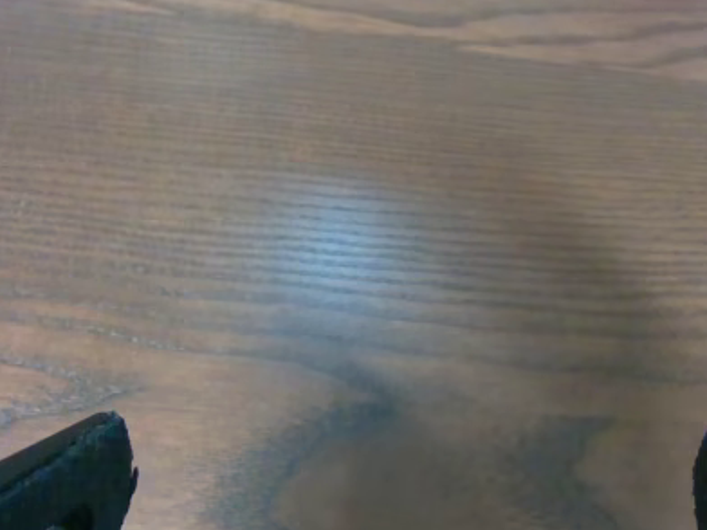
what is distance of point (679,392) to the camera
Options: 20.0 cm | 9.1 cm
20.0 cm
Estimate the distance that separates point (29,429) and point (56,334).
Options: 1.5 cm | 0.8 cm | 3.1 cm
3.1 cm
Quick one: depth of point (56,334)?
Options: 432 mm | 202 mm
202 mm
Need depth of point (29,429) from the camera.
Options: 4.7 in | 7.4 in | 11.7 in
7.4 in
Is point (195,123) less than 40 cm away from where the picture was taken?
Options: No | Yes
Yes
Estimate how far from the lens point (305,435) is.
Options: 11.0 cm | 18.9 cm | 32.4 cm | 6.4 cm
18.9 cm
